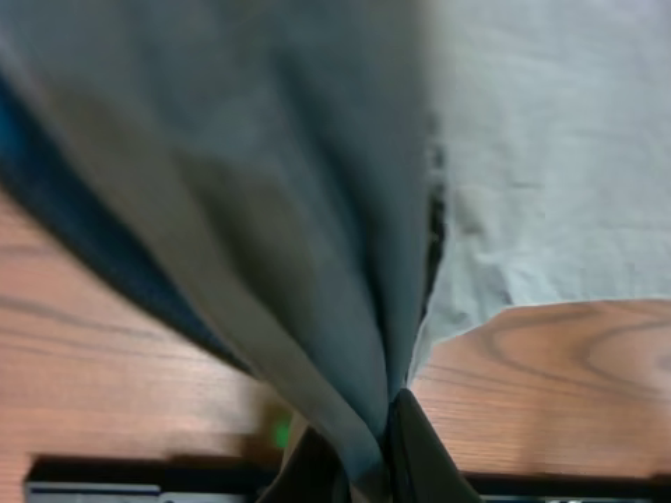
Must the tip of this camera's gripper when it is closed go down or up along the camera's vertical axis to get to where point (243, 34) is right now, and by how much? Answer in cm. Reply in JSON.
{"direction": "up", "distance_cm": 16.1}

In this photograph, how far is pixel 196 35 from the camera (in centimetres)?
26.8

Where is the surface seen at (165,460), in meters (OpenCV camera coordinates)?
(-0.148, 0.183, 0.407)

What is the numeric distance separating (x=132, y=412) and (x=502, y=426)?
0.328m

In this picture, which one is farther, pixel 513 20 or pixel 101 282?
pixel 101 282

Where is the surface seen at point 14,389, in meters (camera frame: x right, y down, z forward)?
(-0.246, 0.106, 0.366)

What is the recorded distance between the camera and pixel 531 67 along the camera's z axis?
0.951 ft

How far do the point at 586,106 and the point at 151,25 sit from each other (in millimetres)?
283

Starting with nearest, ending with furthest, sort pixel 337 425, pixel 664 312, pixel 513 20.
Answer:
pixel 337 425 < pixel 513 20 < pixel 664 312

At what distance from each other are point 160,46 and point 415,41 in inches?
5.97

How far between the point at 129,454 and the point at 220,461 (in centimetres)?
7.6

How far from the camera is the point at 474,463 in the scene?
0.436m

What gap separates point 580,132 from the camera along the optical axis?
0.309 metres

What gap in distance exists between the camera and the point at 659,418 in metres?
0.431

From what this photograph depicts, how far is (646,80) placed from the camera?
0.297 m

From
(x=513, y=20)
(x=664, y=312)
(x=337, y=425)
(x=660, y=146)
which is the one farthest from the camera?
(x=664, y=312)

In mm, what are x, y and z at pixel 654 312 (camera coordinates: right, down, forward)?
(281, 54, 376)

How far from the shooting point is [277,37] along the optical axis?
27.1cm

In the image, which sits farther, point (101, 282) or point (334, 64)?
point (101, 282)

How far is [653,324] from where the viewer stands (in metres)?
0.381

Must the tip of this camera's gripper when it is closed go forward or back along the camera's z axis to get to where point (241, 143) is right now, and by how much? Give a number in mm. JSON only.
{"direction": "forward", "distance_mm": 186}

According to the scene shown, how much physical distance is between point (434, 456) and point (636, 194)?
1.143ft

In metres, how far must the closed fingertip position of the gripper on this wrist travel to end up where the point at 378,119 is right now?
0.228

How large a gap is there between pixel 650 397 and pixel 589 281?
16.7 cm

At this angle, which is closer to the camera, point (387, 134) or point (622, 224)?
point (387, 134)

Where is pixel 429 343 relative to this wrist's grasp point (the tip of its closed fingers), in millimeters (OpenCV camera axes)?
(72, 42, 275)

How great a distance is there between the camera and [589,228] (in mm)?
338
